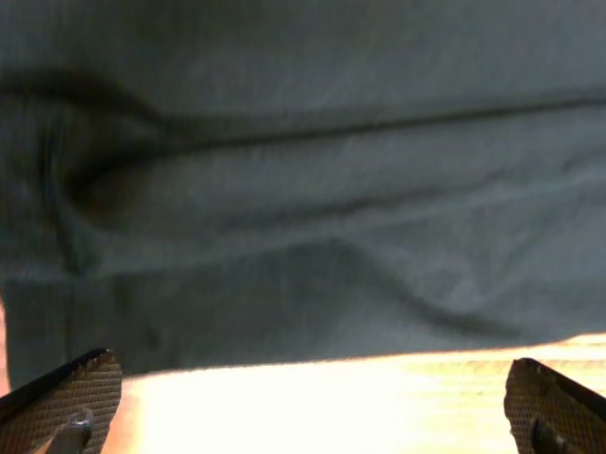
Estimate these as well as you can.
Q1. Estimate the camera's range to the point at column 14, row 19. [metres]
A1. 0.121m from the camera.

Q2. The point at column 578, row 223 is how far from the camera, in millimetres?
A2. Close to 183mm.

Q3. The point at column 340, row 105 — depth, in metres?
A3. I'd estimate 0.145m.

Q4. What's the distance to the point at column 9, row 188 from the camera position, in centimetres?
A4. 13.8cm, roughly.

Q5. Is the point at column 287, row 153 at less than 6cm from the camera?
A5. nope

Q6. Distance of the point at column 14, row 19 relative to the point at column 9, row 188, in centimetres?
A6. Around 5.2cm.

